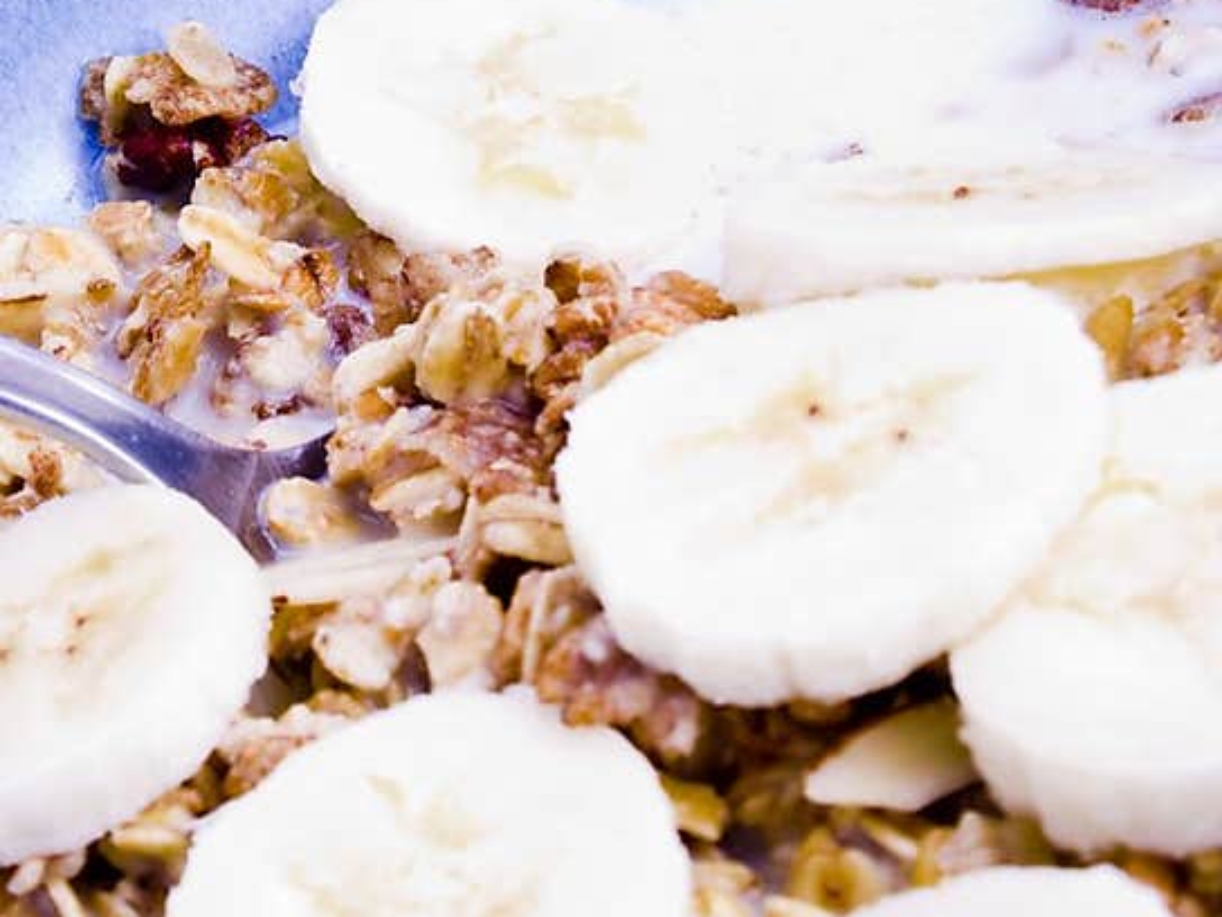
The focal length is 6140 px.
**what is distance of the banana slice near (x=832, y=486) to the camera
Spell it out.**
thirty-six centimetres

**Which is more close to camera, point (x=1, y=82) or point (x=906, y=565)?**
point (x=906, y=565)

**What's the camera depth reading for point (x=926, y=479)? Spell it out.**
thirty-six centimetres

